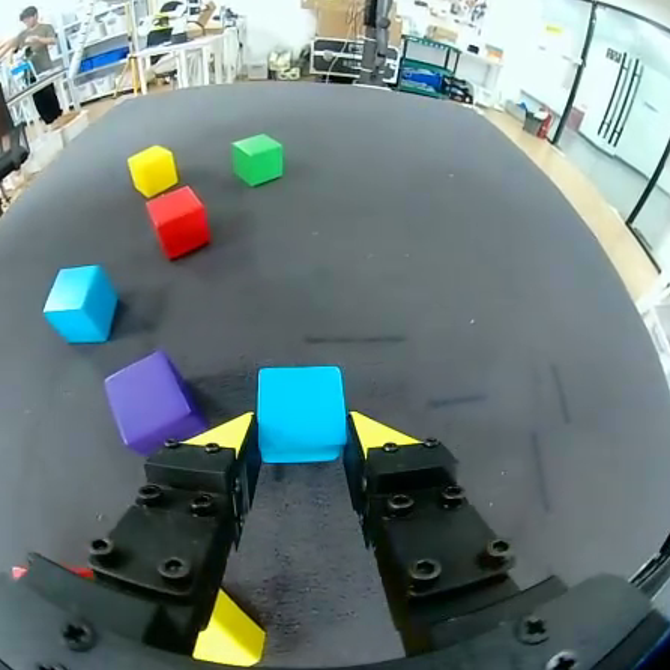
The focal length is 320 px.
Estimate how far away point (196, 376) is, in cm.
14.1
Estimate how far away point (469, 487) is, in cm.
11.3
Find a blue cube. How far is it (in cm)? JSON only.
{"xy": [301, 413], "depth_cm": 10.1}
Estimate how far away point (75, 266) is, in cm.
17.8
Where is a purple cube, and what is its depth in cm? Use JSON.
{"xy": [155, 400], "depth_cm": 10.3}
